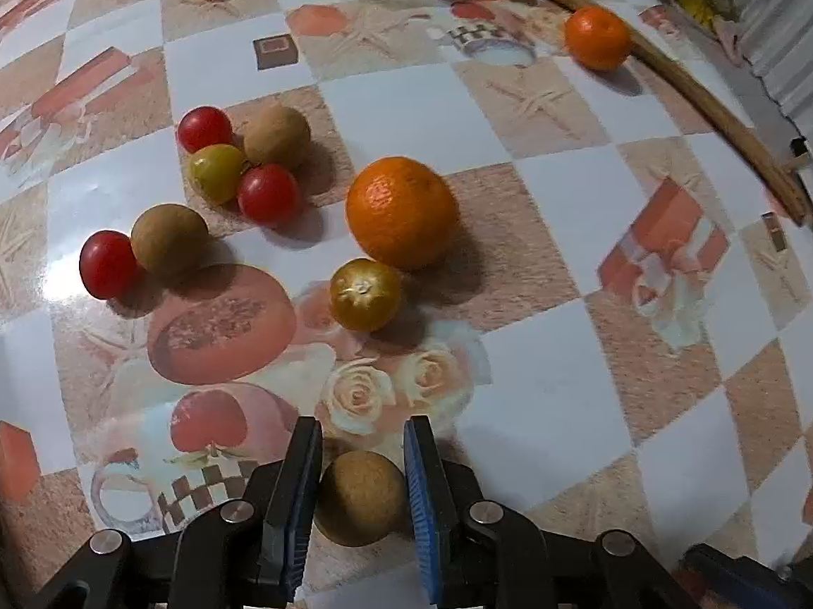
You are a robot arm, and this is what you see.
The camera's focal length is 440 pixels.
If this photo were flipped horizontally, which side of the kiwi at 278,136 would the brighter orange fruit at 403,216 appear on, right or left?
Left
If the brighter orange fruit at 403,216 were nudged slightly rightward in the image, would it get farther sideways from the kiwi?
Yes
